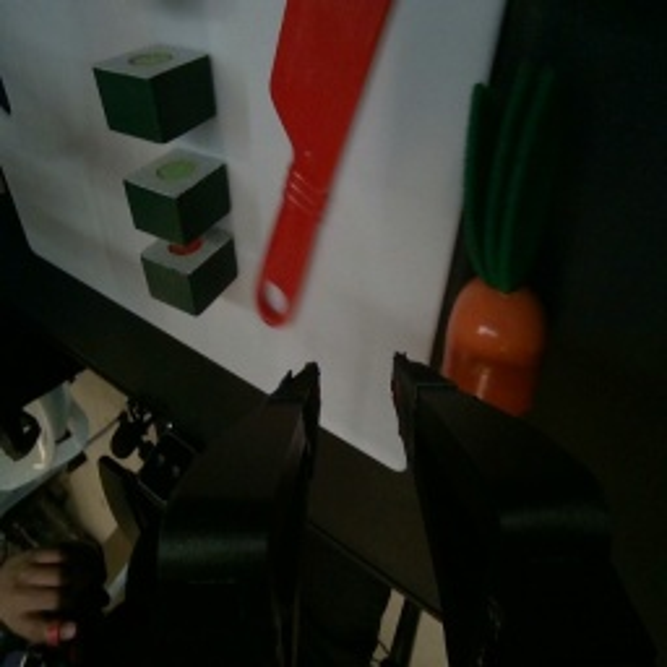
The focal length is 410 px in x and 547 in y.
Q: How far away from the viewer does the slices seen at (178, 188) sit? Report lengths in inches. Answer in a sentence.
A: The slices seen at (178, 188) lies at roughly 7.2in from the camera.
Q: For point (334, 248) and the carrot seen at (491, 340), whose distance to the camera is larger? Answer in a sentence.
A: In this photo, of point (334, 248) and the carrot seen at (491, 340), the more distant one is point (334, 248).
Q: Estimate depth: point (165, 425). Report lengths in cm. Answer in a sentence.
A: The camera is separated from point (165, 425) by 37.7cm.
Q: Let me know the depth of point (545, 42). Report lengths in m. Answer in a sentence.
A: The distance between the lens and point (545, 42) is 0.126m.
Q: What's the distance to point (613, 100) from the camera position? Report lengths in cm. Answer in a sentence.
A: Point (613, 100) has a depth from the camera of 12.4cm.
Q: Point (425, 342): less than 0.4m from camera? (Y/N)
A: Y
